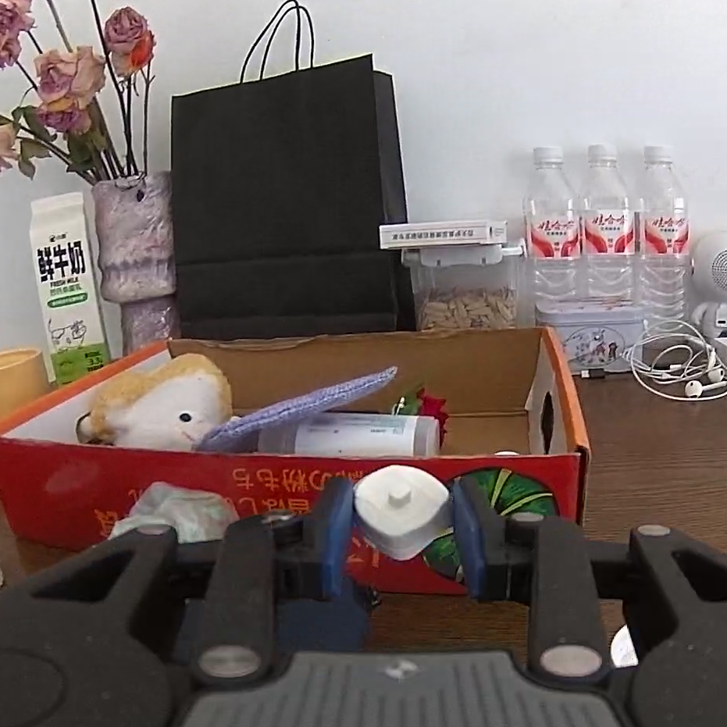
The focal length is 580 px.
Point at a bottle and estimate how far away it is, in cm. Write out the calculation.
Position in the image: (356, 435)
Edge pixels: (260, 434), (439, 434)
Span in the image = 439 - 260 = 179 px
Real span ≈ 8.3 cm
Depth = focal length · real span / span in the image = 580 · 8.3 / 179 = 26.9 cm
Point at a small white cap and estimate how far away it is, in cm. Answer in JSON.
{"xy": [400, 511], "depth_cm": 13.2}
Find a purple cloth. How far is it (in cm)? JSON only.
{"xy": [301, 404], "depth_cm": 25.3}
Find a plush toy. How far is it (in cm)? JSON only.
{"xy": [165, 404], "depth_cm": 31.6}
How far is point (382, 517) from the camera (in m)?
0.13
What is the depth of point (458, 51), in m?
0.62
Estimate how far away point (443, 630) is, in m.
0.22
